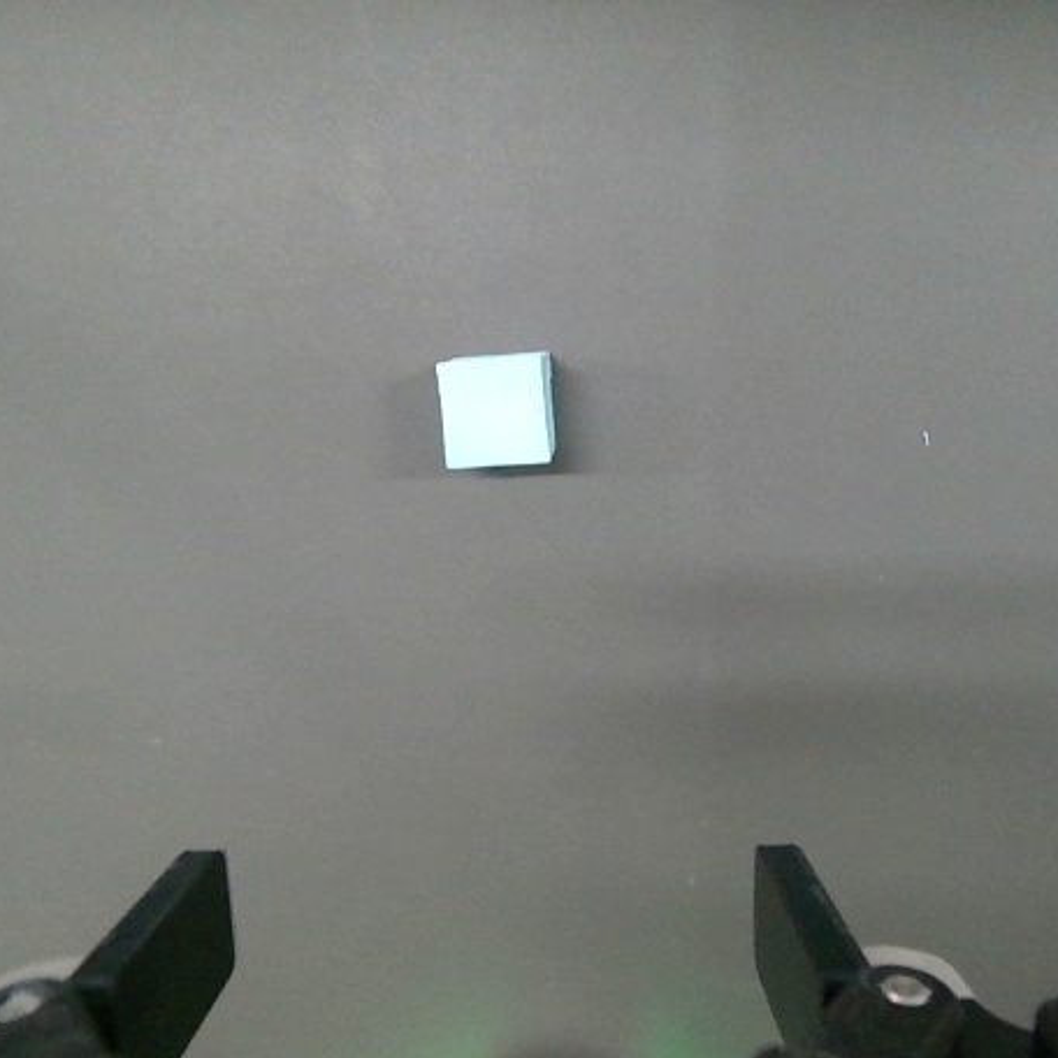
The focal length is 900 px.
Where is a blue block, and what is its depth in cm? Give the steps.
Position in the image: (495, 395)
Opposite edges: (493, 355), (499, 464)
Span in pixels = sqrt((499 - 493)**2 + (464 - 355)**2) = 109 px
True span ~ 6.1 cm
Distance = focal length * true span / span in pixels = 900 * 6.1 / 109 = 50.4 cm
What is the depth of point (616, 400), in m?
0.551
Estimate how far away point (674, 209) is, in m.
0.522
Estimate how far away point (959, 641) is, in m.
0.577
